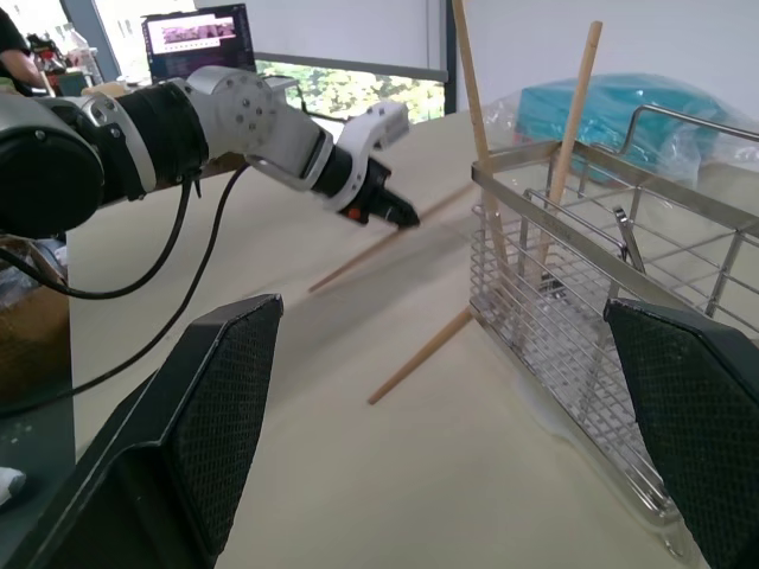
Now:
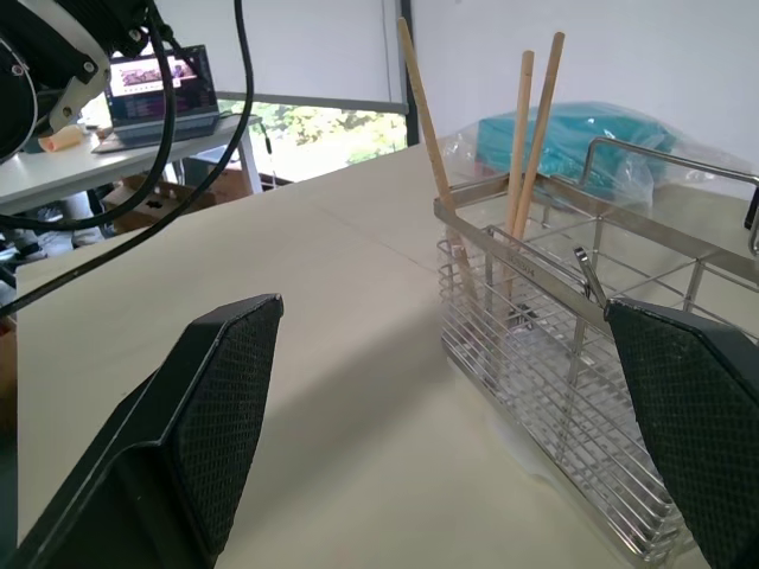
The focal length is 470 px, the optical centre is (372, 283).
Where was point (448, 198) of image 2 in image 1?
[487, 162]
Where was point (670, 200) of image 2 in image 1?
[716, 179]
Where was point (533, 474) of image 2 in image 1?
[555, 434]
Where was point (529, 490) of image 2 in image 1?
[550, 448]
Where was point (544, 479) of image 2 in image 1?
[566, 439]
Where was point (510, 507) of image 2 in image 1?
[531, 463]
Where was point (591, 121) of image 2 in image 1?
[639, 93]
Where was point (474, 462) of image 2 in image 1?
[498, 419]
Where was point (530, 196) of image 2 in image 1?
[572, 162]
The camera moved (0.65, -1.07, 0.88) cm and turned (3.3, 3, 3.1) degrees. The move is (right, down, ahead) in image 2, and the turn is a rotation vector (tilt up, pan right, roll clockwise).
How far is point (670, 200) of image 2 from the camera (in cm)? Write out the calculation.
Same point in image 1: (716, 179)
Lens distortion: small
Corrected for the turn = (716, 179) rotated by (-3.3, -3, -3.1) degrees = (671, 193)
Disparity in y = 193 - 200 = -7 px, too small to triangulate
Depth ~ 58.8 cm
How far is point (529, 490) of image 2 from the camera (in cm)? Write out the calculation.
Same point in image 1: (550, 448)
Lens distortion: small
Corrected for the turn = (550, 448) rotated by (-3.3, -3, -3.1) degrees = (535, 466)
Disparity in y = 466 - 490 = -24 px
Pixels from centre = 466 - 283 = 183 px
Depth = (focal length * move down - pixels from centre * move ahead) / disparity = (470 * (-1.07) - 183 * 0.88) / (-24) = (-502.9 - 161.04) / (-24) = -663.94 / (-24) = 27.7 cm
